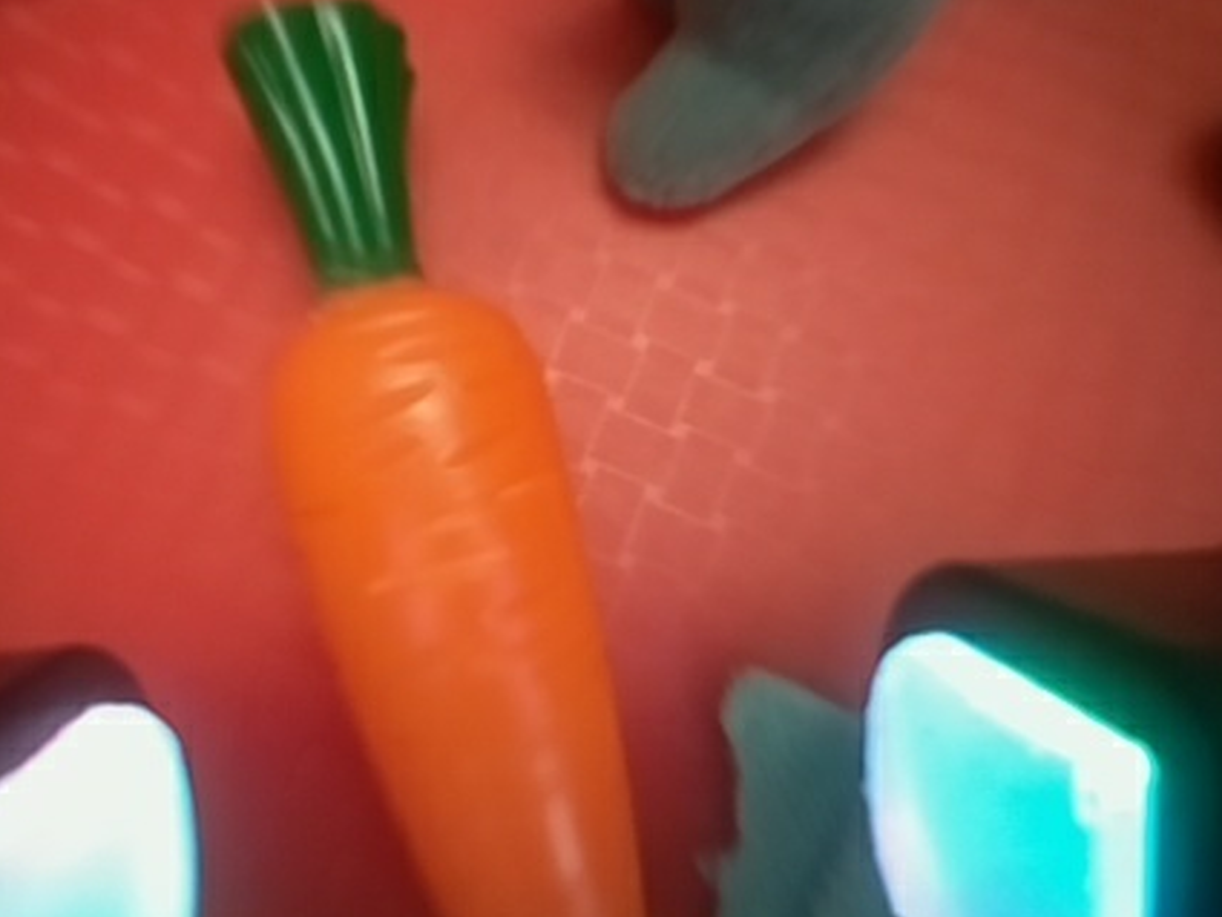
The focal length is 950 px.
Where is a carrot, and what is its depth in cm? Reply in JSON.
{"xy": [421, 458], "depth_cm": 9.4}
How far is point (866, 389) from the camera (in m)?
0.121
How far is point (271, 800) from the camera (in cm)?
11.1
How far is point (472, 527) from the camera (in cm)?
9.3
